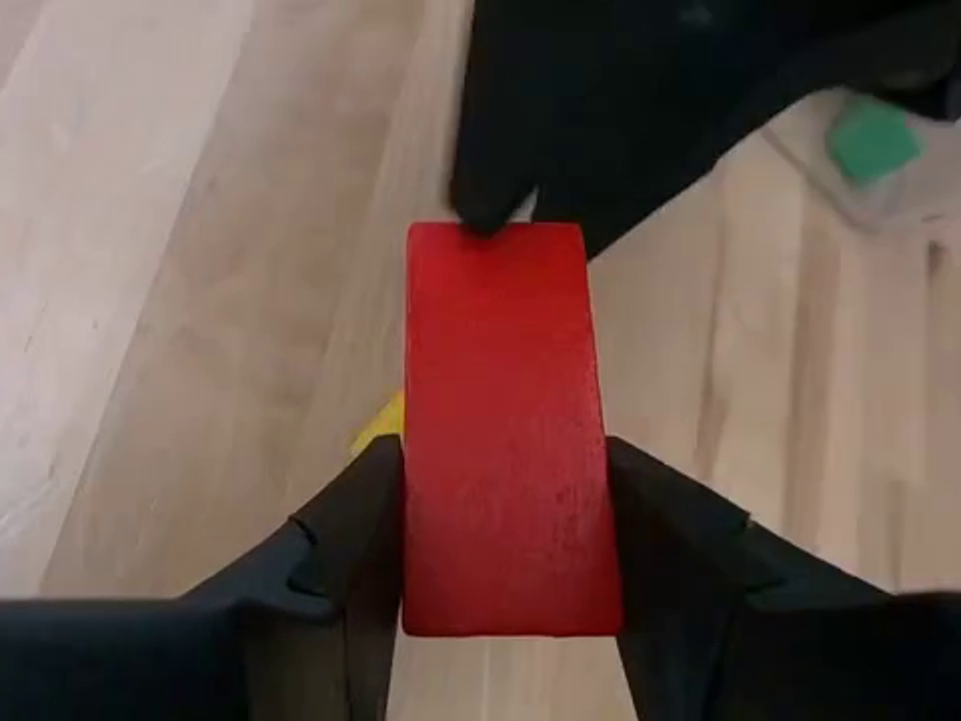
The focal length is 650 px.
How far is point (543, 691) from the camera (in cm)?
19.2
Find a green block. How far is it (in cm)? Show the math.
Position in the image: (875, 147)
Edges: (850, 106), (890, 173)
Apparent size = √((890 − 850)² + (173 − 106)²) = 78 px
True size ≈ 3.6 cm
Distance from the camera = focal length × true size ÷ apparent size = 650 × 3.6 ÷ 78 = 30.0 cm
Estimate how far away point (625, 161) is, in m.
0.111
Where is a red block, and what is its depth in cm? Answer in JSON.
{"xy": [511, 523], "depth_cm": 8.7}
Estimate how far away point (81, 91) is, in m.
0.161
